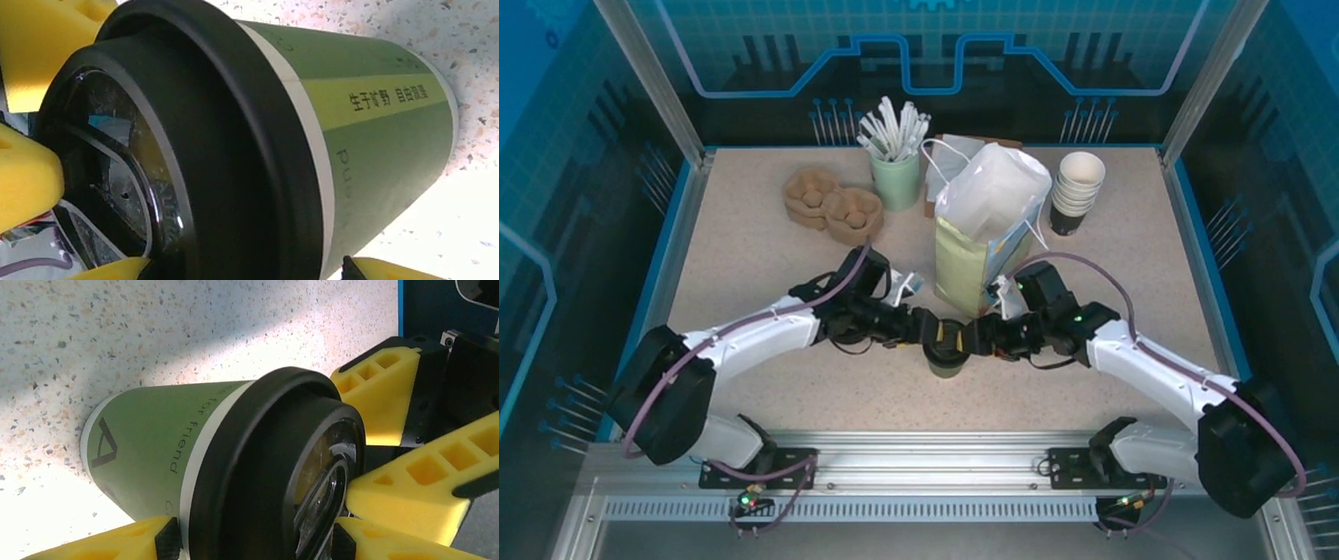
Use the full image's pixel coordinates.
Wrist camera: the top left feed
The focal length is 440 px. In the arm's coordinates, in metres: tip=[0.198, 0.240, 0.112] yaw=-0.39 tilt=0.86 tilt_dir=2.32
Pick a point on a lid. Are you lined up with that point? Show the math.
Lid: at (209, 179)
Where the gripper would land if lowered vertically: (250, 278)
Offset right in the picture ≈ 0.005 m, ignoring height (the point only appears left of the landing spot because of the viewpoint)
Offset up in the picture ≈ 0.026 m
Picture right, in the arm's axes = (cos(yaw), sin(yaw)) = (cos(-0.39), sin(-0.39)) = (0.925, -0.380)
Picture up, in the arm's axes = (-sin(yaw), cos(yaw)) = (0.380, 0.925)
Move = offset right × picture right + offset up × picture up = 0.005 × (0.925, -0.380) + 0.026 × (0.380, 0.925) = (0.015, 0.022) m
Target = tip + move = (0.198, 0.240) + (0.015, 0.022) = (0.213, 0.262) m
Distance to move = √(0.015² + 0.022²) = 0.027 m
Lined up (within 0.02 m)? 0.027 ≥ 0.02, so no
